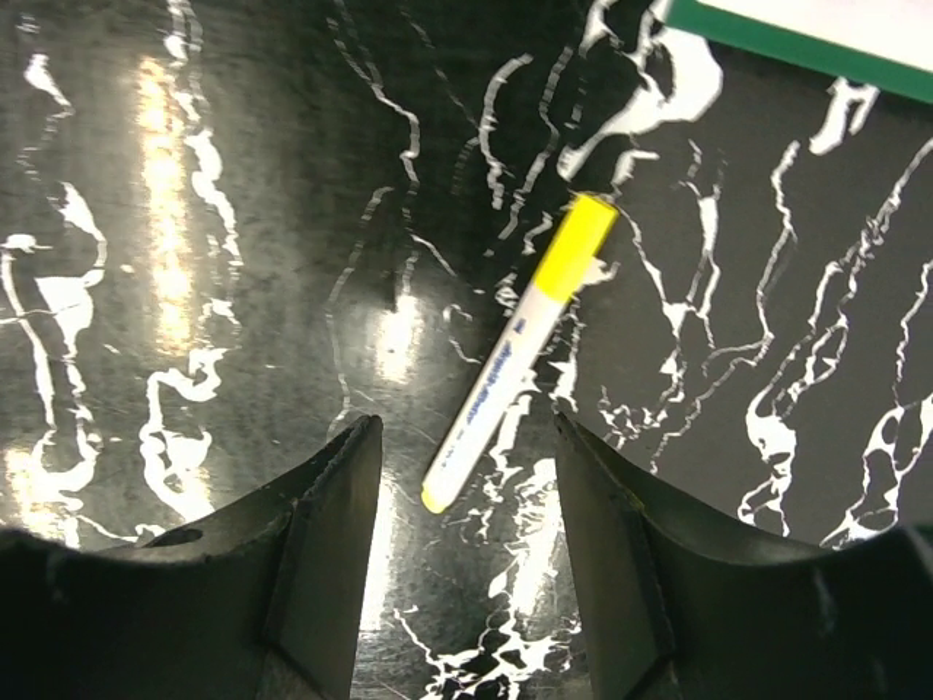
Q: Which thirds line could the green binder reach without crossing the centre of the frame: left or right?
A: right
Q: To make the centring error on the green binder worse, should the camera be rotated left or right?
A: left
